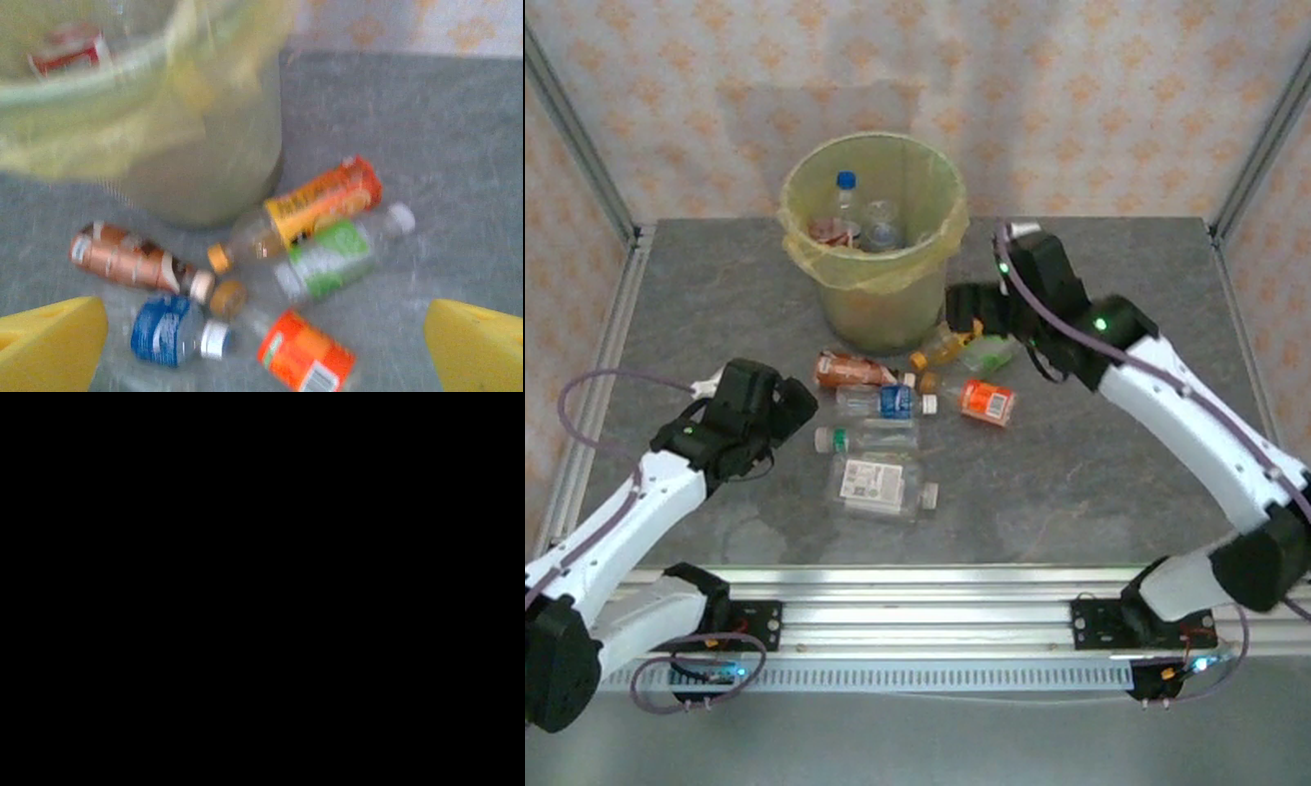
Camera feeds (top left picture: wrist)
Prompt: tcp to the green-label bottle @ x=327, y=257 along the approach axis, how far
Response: Still 188 mm.

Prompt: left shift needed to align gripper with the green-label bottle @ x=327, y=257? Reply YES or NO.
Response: NO

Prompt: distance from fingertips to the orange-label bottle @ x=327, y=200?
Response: 259 mm away.

